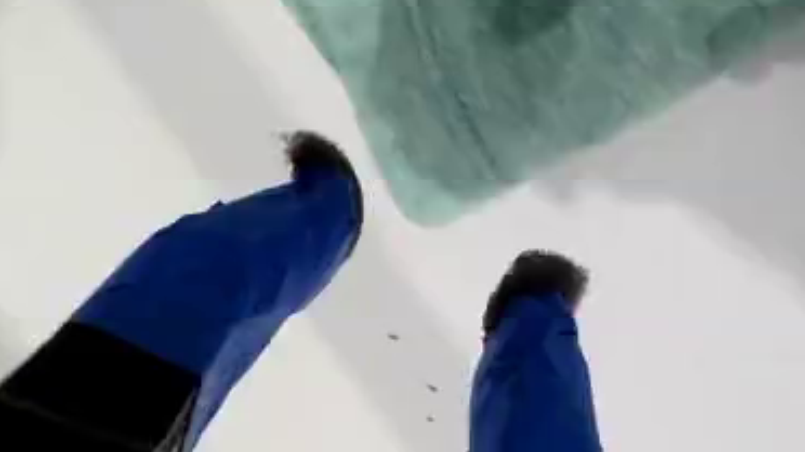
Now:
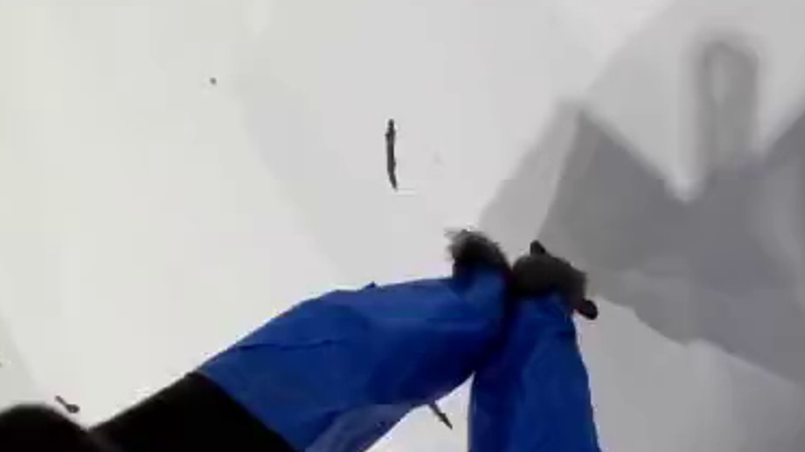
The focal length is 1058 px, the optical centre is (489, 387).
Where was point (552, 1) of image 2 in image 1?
out of view
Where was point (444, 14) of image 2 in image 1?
out of view
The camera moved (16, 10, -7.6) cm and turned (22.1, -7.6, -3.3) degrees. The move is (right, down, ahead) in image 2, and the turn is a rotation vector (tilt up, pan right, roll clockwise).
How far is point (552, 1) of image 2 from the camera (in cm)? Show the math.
Match in image 1: out of view, so can't triangulate
Depth ~ 15.9 cm
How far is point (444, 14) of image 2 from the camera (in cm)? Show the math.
Match in image 1: out of view, so can't triangulate
Depth ~ 17.1 cm
